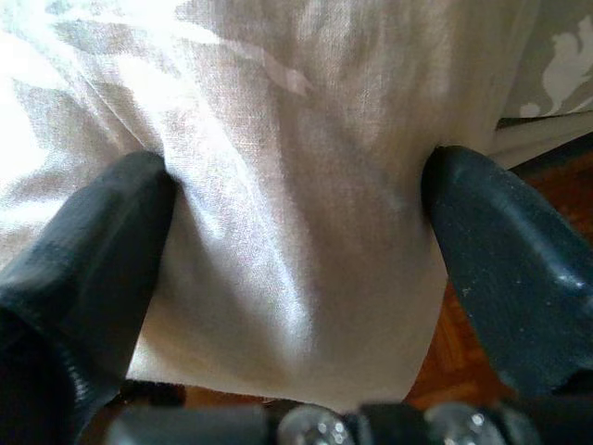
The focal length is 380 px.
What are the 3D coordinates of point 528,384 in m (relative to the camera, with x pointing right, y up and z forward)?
(0.039, -0.028, 0.062)

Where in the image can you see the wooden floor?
(454, 362)

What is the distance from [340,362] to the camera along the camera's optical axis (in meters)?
0.095

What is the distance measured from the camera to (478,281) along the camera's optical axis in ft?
0.243

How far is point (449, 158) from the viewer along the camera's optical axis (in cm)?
8.1

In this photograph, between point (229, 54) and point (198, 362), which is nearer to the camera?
point (229, 54)

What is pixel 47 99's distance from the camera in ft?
0.279

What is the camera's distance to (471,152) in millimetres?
80

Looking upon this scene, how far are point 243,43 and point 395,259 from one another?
0.058m

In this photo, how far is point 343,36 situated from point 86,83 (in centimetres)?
5.8

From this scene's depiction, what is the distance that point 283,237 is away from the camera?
0.077 meters

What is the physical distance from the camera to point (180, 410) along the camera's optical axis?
0.050 m

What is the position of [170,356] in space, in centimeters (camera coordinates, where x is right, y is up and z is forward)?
(-3.3, -3.6, 9.5)

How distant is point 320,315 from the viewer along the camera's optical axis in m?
0.084

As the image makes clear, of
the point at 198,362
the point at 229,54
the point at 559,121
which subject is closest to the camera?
the point at 229,54

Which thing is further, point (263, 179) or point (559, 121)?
point (559, 121)

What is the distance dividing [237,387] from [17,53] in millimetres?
96

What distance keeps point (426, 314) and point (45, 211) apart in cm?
10.6
